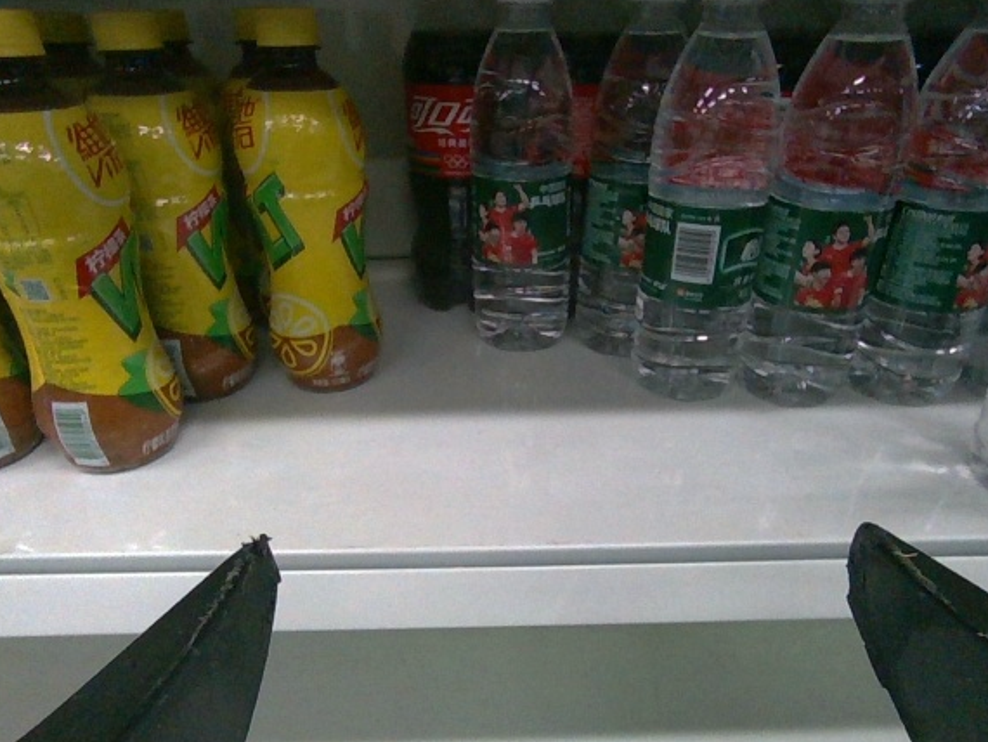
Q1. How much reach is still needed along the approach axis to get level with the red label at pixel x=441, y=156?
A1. About 40.1 centimeters.

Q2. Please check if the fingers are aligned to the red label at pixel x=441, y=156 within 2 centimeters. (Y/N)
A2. N.

